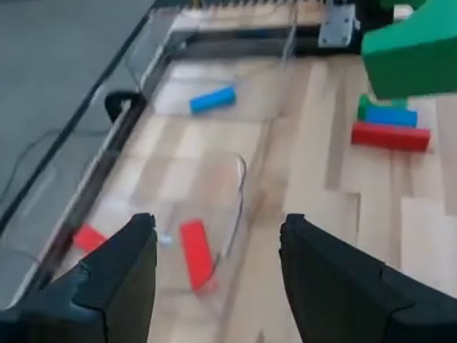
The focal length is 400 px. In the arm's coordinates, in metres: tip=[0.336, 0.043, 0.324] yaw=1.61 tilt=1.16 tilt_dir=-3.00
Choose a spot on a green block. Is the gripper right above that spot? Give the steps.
Green block: at (413, 50)
Spot straight below the gripper: below the picture
Offset right in the picture ≈ 0.067 m
Offset up in the picture ≈ 0.045 m
Picture right, in the arm's axes = (cos(yaw), sin(yaw)) = (cos(1.61), sin(1.61)) = (-0.039, 0.999)
Picture up, in the arm's axes = (-sin(yaw), cos(yaw)) = (-0.999, -0.039)
Move = offset right × picture right + offset up × picture up = 0.067 × (-0.039, 0.999) + 0.045 × (-0.999, -0.039) = (-0.048, 0.065) m
New position = tip + move = (0.336, 0.043) + (-0.048, 0.065) = (0.288, 0.108) m
Distance to move = √((-0.048)² + 0.065²) = 0.081 m
Lined up (within 0.02 m)? 0.081 ≥ 0.02, so no
